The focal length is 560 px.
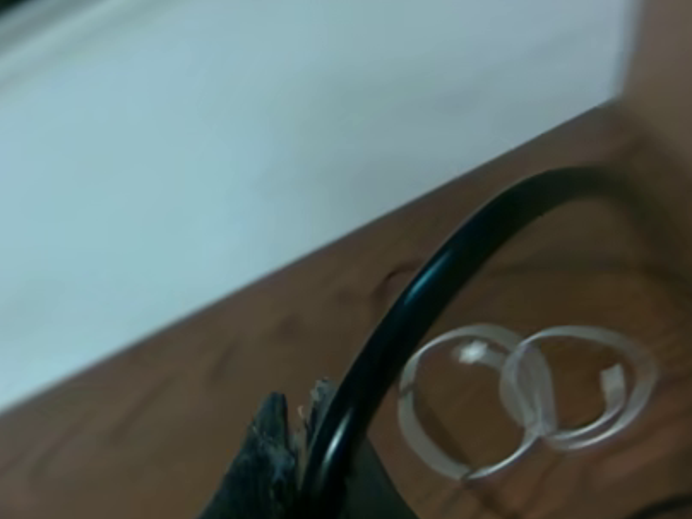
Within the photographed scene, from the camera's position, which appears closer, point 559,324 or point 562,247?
point 559,324

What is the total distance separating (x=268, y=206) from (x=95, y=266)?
0.628ft

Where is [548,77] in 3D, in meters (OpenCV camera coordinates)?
(0.221, -0.199, 0.628)

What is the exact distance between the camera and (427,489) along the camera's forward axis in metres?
0.518

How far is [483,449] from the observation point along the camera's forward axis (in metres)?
0.525

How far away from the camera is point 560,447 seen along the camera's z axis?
51.3 centimetres

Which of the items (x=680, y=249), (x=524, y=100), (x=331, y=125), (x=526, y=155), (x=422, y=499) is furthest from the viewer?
(x=526, y=155)

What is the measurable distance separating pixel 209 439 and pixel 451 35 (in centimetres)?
47.6

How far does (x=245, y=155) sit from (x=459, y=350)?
0.956ft

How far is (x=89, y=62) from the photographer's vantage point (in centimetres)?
40.8

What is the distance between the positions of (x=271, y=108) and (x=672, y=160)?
45.0 centimetres

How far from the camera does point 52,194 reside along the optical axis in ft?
1.554

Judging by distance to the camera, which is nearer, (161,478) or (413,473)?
(413,473)

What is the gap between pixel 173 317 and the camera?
26.07 inches

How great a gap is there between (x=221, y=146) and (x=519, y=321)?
34.4 centimetres

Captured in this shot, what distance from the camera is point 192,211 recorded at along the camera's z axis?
554mm

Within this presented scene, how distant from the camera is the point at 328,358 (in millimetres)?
609

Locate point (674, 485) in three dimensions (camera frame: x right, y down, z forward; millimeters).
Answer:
(264, 183, 481)

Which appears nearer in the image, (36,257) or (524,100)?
(36,257)

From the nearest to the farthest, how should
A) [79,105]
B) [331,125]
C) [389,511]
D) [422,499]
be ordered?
[389,511] < [79,105] < [422,499] < [331,125]

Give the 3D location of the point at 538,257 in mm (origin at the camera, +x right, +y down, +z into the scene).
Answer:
(204, -2, 618)

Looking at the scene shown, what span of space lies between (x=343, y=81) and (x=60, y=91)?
0.811 ft

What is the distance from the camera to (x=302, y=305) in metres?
0.652
